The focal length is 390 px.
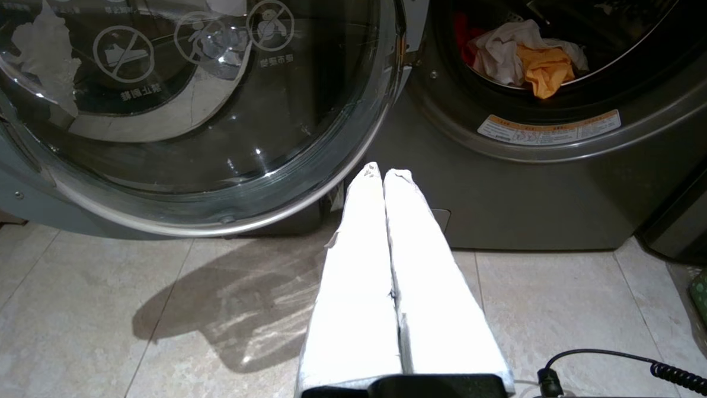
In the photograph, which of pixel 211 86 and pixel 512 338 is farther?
pixel 512 338

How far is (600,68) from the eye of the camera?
732mm

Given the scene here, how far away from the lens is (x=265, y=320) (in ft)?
2.538

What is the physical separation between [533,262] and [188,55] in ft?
2.676

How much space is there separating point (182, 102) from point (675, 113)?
74.5cm

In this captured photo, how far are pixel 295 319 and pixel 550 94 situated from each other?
64.7 centimetres

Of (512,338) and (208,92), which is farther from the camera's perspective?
(512,338)

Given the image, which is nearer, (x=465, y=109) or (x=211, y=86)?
(x=211, y=86)

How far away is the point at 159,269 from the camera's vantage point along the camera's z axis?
851 mm

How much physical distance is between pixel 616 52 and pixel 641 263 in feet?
1.580

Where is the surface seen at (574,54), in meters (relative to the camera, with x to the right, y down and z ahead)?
(0.436, -0.284, 0.771)

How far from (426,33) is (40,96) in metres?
0.479

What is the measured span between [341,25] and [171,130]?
216 mm

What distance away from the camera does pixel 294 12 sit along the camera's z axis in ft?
1.315

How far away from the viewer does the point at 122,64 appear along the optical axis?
1.193 feet

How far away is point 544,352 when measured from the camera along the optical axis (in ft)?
2.440

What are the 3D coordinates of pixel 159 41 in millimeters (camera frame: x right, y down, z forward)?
(-185, -150, 366)

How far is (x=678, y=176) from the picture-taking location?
2.388 feet

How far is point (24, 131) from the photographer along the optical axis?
1.157 ft

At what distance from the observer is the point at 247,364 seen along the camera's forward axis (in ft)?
2.338

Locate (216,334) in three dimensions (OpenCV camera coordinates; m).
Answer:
(-0.272, 0.266, 0.750)
